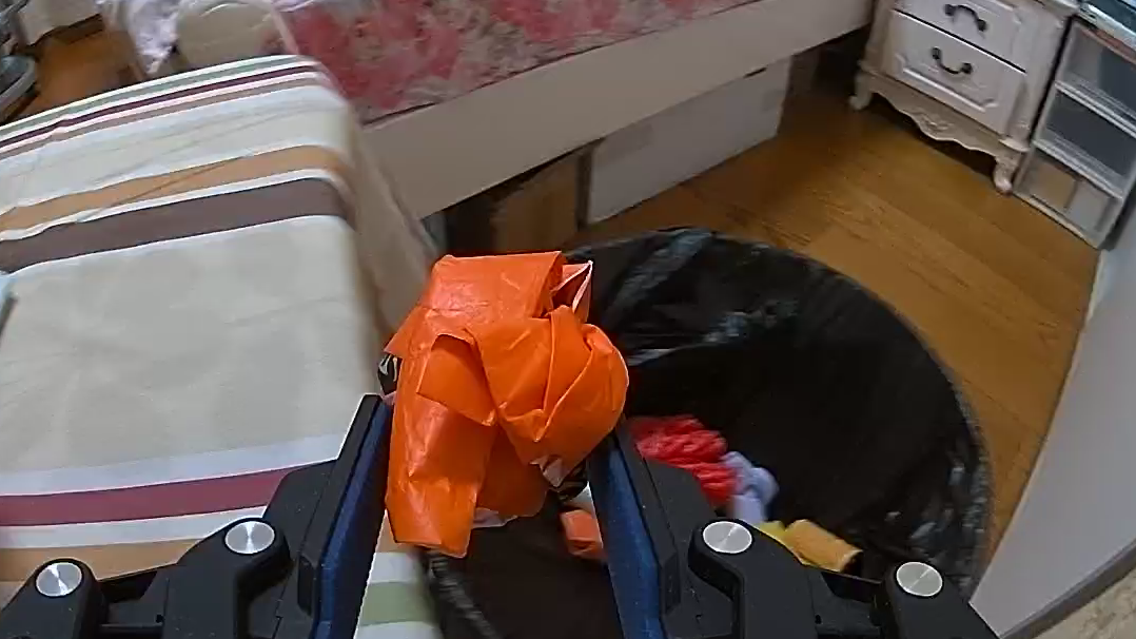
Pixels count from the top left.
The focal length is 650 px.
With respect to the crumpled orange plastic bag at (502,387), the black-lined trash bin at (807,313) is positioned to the right in the frame.
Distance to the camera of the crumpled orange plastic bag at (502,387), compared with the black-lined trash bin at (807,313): closer.
